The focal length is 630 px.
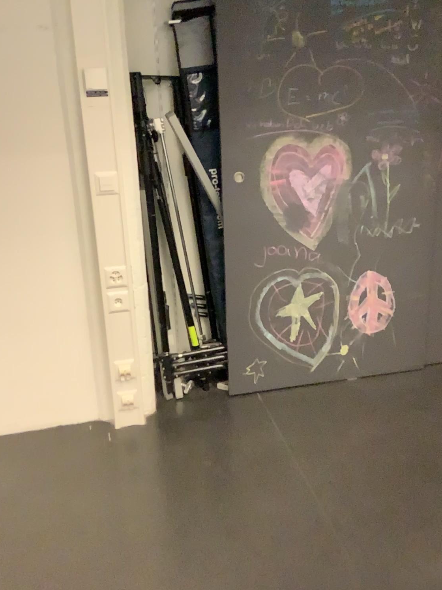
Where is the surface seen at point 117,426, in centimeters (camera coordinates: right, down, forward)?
(-46, 58, 281)

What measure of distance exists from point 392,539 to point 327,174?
1495 millimetres

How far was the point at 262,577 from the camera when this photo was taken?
198 cm

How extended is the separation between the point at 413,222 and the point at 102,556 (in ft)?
6.39

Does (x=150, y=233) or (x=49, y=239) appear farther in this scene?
(x=150, y=233)

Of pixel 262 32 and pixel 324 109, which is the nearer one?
pixel 262 32

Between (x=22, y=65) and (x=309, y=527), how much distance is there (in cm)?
196

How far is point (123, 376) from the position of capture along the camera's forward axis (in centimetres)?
275

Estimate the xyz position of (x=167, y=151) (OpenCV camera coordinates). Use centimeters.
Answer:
(-25, -66, 288)

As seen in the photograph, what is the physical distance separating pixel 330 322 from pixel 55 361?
50.4 inches

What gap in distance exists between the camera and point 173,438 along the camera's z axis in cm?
272

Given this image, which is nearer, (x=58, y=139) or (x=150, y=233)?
(x=58, y=139)

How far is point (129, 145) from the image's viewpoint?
246 centimetres

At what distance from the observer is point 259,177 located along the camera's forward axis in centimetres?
269

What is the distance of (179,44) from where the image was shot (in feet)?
8.89

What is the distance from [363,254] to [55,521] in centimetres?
172

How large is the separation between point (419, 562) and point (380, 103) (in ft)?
5.98

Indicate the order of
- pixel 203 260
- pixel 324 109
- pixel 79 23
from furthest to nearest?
pixel 203 260 > pixel 324 109 > pixel 79 23

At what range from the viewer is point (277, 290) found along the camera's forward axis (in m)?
2.90

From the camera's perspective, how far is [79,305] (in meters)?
2.70

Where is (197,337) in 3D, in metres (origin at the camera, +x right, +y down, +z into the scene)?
(-0.12, 0.21, 3.15)

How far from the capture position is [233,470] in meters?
2.48

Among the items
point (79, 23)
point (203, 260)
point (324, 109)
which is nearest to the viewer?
point (79, 23)
